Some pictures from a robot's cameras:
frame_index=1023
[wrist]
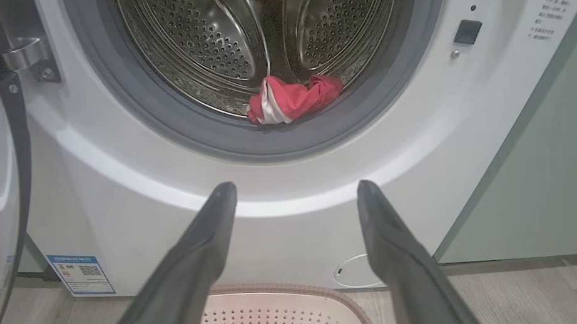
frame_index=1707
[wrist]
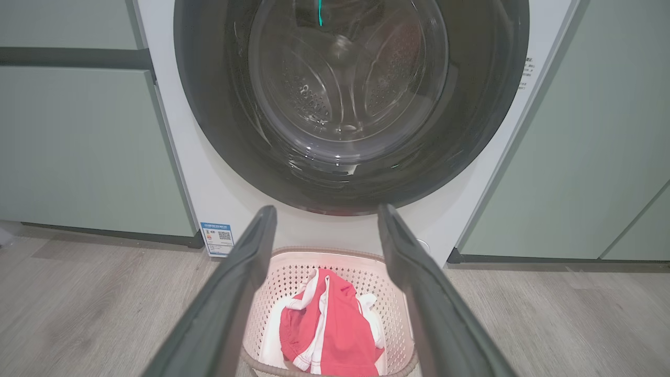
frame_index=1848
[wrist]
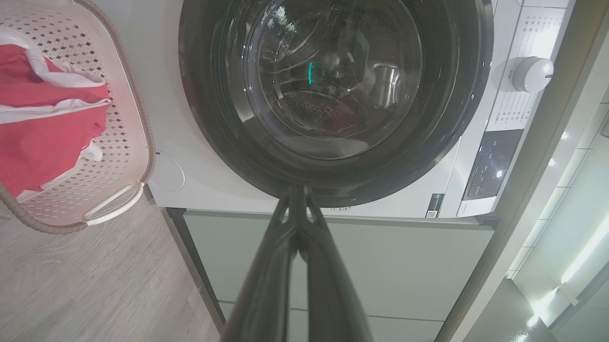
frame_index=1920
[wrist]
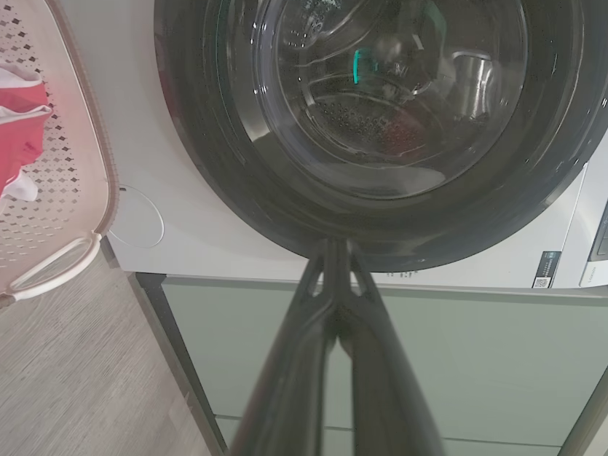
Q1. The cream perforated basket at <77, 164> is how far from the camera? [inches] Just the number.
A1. 18.9

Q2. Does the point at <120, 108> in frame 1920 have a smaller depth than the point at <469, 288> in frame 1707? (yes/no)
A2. Yes.

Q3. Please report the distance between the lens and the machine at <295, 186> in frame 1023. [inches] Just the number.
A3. 16.6

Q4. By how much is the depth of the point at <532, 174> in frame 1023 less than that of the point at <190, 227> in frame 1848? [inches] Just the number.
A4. 9.5

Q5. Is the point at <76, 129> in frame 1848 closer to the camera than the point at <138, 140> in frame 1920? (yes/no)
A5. Yes.

